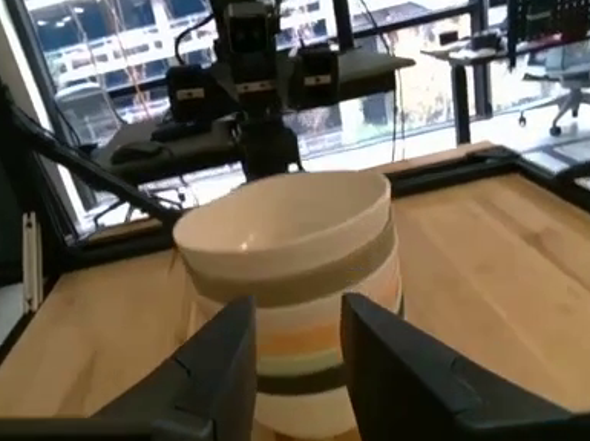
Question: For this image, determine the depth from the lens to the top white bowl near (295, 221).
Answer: Roughly 407 millimetres

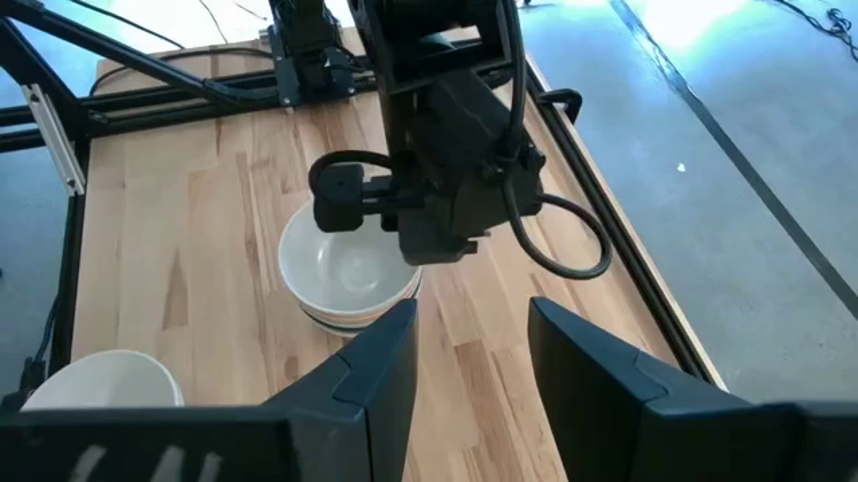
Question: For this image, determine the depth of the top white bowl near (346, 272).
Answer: Roughly 528 millimetres

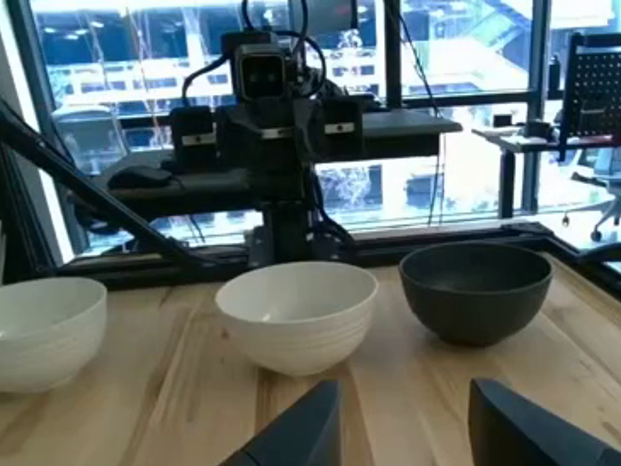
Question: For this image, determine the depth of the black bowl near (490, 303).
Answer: Roughly 496 millimetres

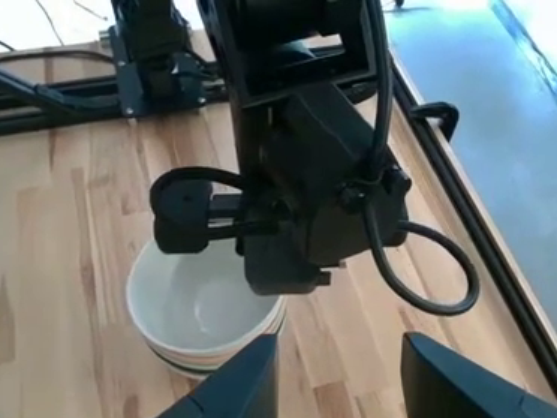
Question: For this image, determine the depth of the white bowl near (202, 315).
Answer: Roughly 526 millimetres

